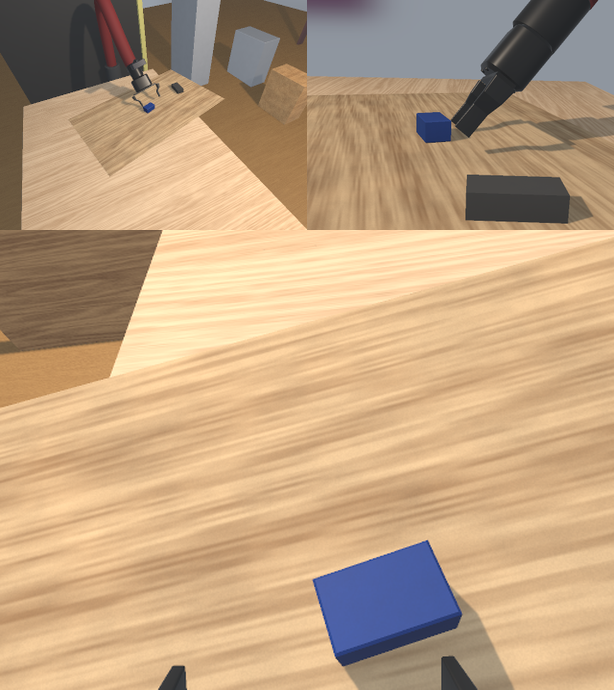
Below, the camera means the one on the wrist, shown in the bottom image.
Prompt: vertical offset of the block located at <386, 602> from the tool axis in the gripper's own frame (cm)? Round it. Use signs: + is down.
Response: -3

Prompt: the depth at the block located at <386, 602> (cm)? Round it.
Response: 16

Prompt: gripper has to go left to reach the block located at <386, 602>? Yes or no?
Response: No

